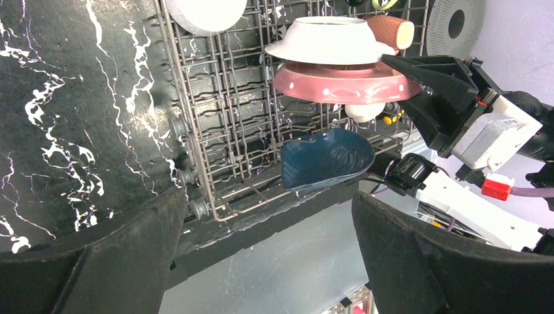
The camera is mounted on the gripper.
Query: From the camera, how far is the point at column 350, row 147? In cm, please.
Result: 52.0 cm
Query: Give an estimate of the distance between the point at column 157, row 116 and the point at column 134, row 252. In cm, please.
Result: 35.3 cm
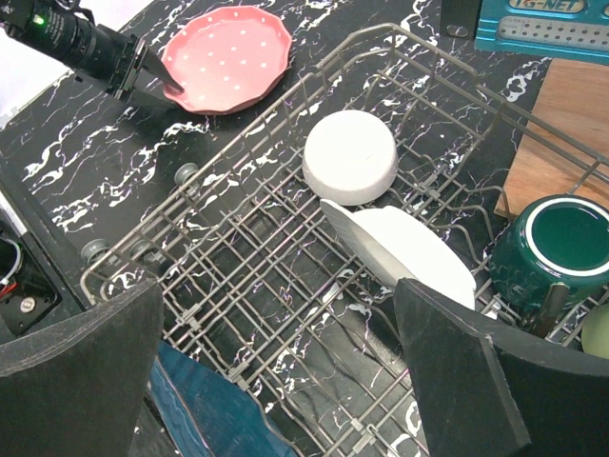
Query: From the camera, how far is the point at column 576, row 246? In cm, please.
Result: 33.9 cm
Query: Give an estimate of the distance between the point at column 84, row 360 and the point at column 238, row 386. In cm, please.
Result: 35.2 cm
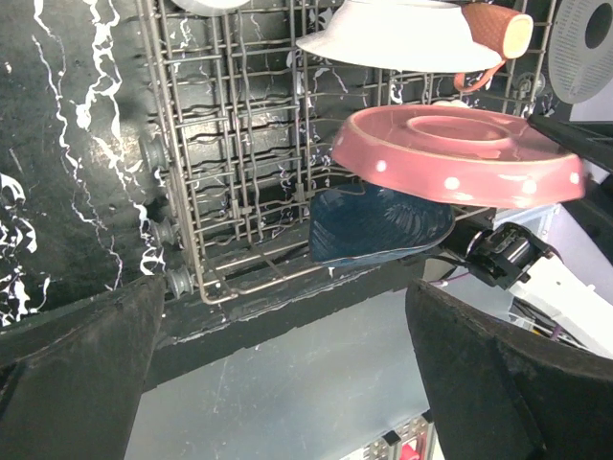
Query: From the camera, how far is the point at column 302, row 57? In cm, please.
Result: 44.2 cm
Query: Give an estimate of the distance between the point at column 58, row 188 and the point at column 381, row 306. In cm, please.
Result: 50.0 cm
